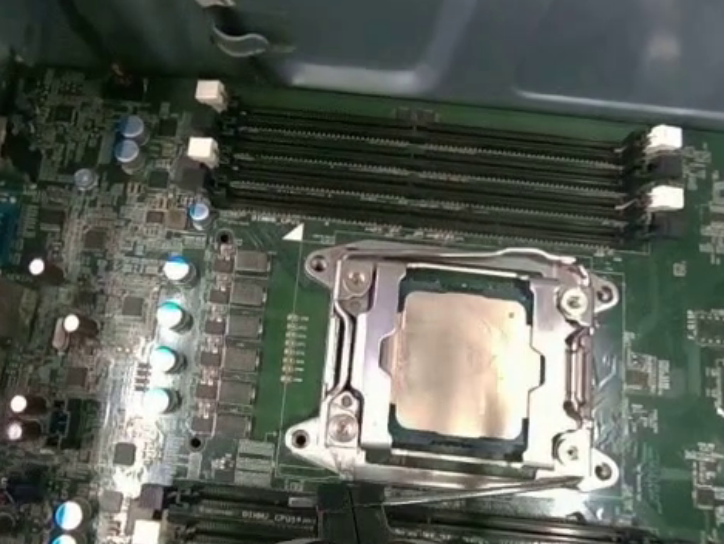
Input: How far does the camera sit from the spot at pixel (449, 486)? Roughly is fine.
Output: Roughly 19 cm
Input: At what distance from the camera does the spot at pixel (230, 249) appear? Roughly is fine.
Output: Roughly 20 cm
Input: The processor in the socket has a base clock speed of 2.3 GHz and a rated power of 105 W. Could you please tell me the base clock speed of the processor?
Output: 2.3 GHz
Input: Which has the larger depth value, the spot at pixel (470, 17) or the spot at pixel (303, 192)?
Output: The spot at pixel (303, 192)
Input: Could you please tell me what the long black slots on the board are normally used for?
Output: Holding memory (RAM) modules
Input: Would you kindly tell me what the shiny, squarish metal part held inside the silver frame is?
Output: It is a computer processor with a metal lid.
Input: how far away is the silvery cpu cover near (354, 346) from the camera in this shot
Roughly is fine.
Output: Roughly 19 cm
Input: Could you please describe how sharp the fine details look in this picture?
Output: Somewhat soft and slightly blurry
